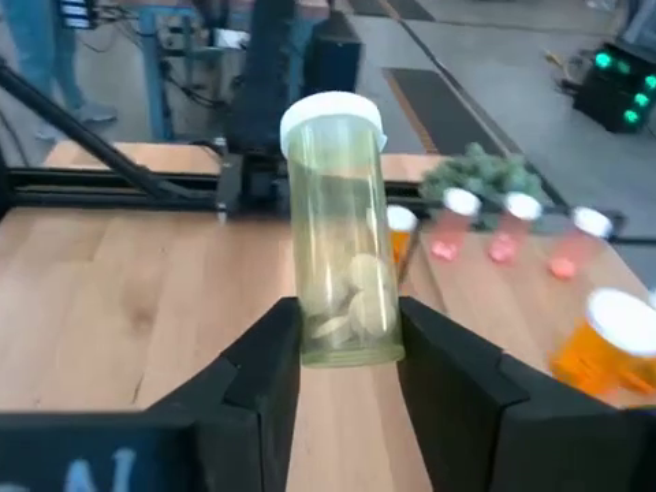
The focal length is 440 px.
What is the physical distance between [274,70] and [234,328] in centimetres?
31.5

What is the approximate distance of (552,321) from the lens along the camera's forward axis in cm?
36.3

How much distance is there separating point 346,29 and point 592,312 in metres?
2.464

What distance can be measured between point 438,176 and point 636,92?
130.07 inches

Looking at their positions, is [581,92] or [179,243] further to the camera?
[581,92]

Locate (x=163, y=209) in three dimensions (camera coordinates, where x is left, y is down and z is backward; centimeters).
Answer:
(24.1, -5.3, -63.4)

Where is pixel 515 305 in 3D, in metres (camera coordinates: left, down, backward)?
(-0.155, 0.049, -0.372)

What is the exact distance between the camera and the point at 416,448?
41.8cm

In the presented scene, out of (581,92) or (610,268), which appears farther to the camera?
(581,92)

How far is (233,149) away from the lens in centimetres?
59.8

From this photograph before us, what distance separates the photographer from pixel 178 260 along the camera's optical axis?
56.5cm

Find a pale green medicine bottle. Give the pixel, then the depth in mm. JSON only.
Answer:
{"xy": [343, 234], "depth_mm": 101}

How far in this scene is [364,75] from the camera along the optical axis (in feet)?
11.230

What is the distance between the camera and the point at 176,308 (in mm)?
507

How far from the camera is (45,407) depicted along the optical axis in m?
0.399

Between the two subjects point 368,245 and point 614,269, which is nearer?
point 368,245

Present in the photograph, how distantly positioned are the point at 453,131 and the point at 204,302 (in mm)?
2639

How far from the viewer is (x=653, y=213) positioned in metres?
2.391
